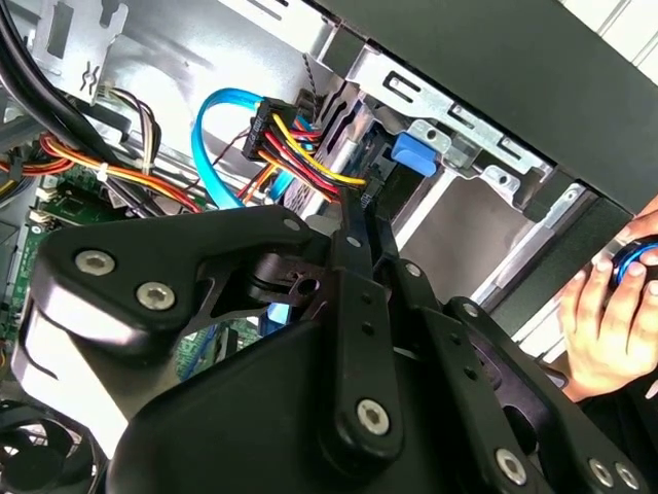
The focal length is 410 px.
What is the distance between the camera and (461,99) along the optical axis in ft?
0.422

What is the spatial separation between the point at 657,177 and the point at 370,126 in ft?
0.341

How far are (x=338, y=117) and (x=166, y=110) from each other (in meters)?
0.149

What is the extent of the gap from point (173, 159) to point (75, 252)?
9.86 inches

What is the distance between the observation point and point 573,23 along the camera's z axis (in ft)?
0.382

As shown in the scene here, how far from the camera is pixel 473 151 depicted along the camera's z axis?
150mm

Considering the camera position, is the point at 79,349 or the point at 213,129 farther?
the point at 213,129

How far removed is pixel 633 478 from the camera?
0.257 ft

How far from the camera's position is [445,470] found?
0.070 metres

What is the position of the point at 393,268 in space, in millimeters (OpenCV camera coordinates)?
(20, 7, 128)

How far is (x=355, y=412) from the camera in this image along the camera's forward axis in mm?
64

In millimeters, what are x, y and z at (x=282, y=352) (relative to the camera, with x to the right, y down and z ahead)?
(-9, 21, 78)

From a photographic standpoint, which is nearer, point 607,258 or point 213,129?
point 213,129

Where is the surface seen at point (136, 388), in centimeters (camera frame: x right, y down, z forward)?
(-3.2, 2.4, 6.7)

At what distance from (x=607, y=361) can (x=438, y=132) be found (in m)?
0.360

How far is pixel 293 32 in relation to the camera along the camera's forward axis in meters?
0.117

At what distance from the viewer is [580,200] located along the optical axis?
0.152 m

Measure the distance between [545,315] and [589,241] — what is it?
0.969 ft

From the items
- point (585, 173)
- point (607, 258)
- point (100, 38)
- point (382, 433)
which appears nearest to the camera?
point (382, 433)

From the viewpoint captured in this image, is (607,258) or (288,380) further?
(607,258)

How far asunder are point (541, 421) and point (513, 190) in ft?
0.312

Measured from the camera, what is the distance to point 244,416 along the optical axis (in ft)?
0.207

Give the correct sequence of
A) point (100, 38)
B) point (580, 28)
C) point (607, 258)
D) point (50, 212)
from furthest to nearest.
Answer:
point (607, 258) > point (50, 212) > point (100, 38) > point (580, 28)
